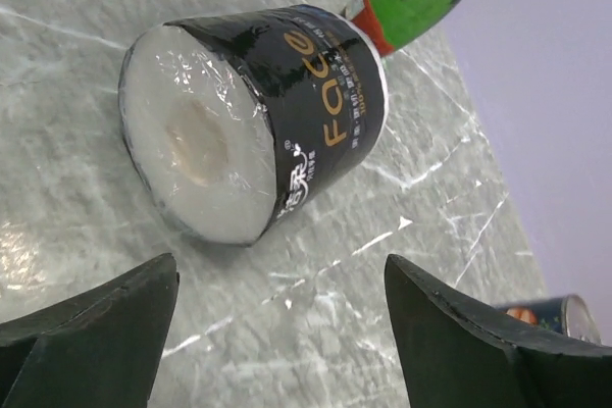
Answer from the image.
<question>A list of the two items meant to run from right to left was accidentally written left to right. Which item heads that mistaken list, the cream paper-wrapped roll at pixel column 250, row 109 or the green bottle at pixel column 400, row 4?</question>
<answer>The cream paper-wrapped roll</answer>
<question>If the camera photo were rotated 180 degrees, which side of the cream paper-wrapped roll would the green bottle at pixel column 400, row 4 appear on: right or left?</question>
<answer>Left</answer>
<question>Suppose the image is rotated 180 degrees. Which of the cream paper-wrapped roll or the green bottle at pixel column 400, row 4 would end up nearer the top edge?</question>
<answer>The cream paper-wrapped roll</answer>
<question>Of the green bottle at pixel column 400, row 4 and the cream paper-wrapped roll, is the cream paper-wrapped roll the one that isn't nearer the camera?</question>
<answer>No</answer>
<question>With scissors working up from the picture's bottom, which of the green bottle at pixel column 400, row 4 or the cream paper-wrapped roll do they reach first?</question>
<answer>The cream paper-wrapped roll</answer>
